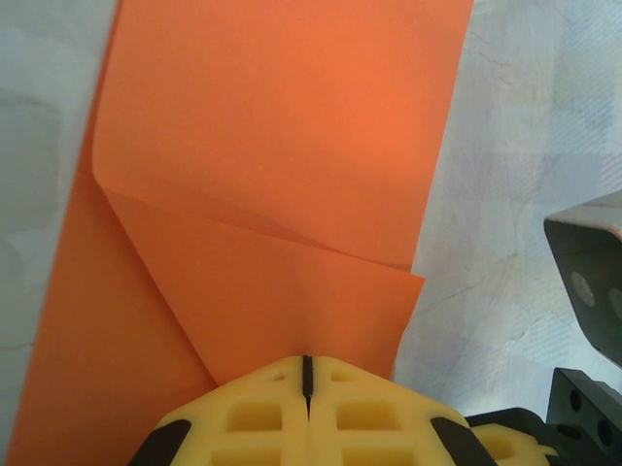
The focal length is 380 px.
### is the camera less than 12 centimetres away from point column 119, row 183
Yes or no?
Yes

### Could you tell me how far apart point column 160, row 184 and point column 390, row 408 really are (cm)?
Somewhere around 5.7 centimetres.

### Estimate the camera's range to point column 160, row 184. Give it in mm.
About 66 millimetres from the camera.

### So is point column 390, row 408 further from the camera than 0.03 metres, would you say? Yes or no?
Yes

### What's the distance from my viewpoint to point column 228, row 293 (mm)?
Close to 78 millimetres.

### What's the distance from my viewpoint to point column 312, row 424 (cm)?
Maybe 6.1 centimetres.

